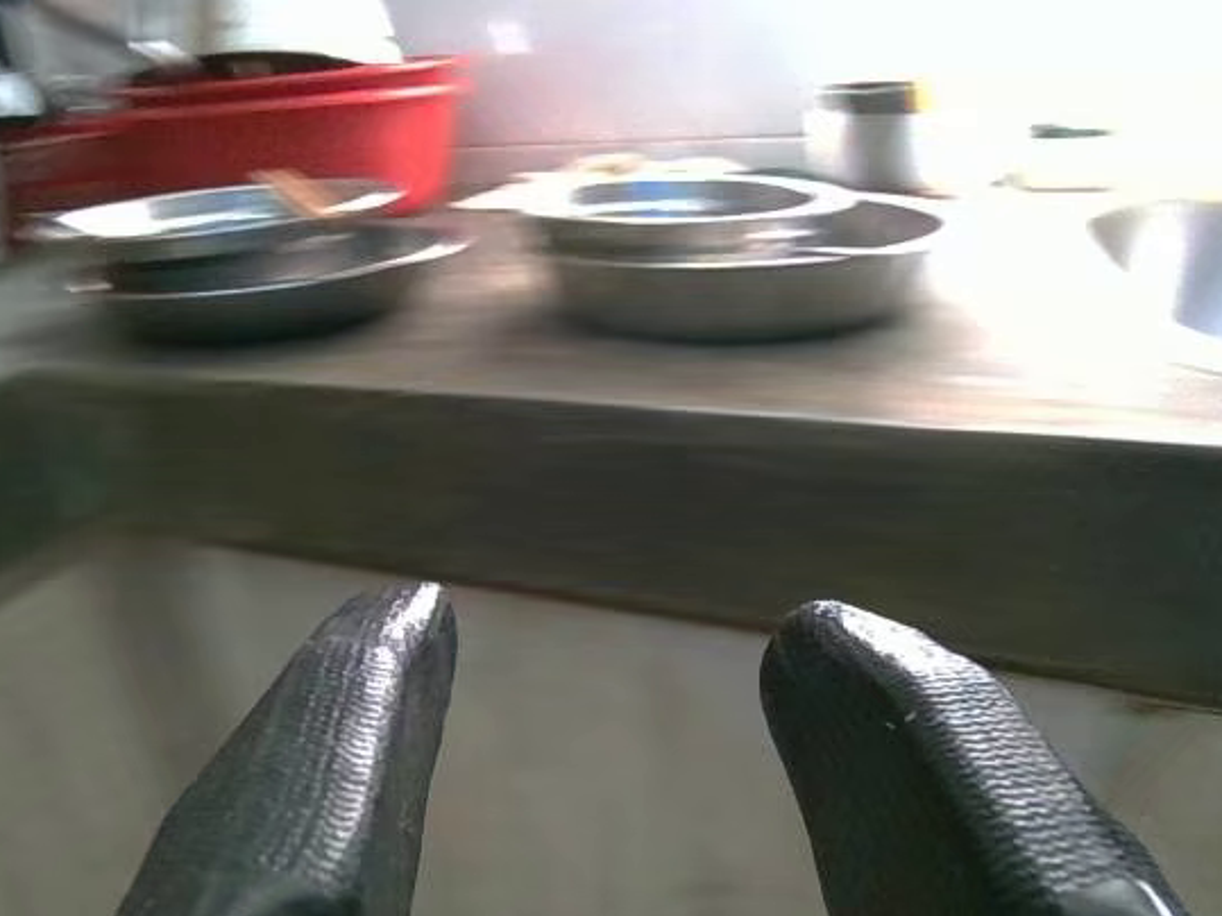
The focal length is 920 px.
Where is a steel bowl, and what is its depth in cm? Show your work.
Pixel: (681, 227)
Edge pixels: (524, 215), (833, 215)
Apparent size = 833 − 524 = 309 px
Actual size ≈ 12.5 cm
Depth = focal length × actual size / apparent size = 920 × 12.5 / 309 = 37.2 cm
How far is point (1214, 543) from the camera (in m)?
0.254
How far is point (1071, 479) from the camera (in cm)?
26.0
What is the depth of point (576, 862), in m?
0.443
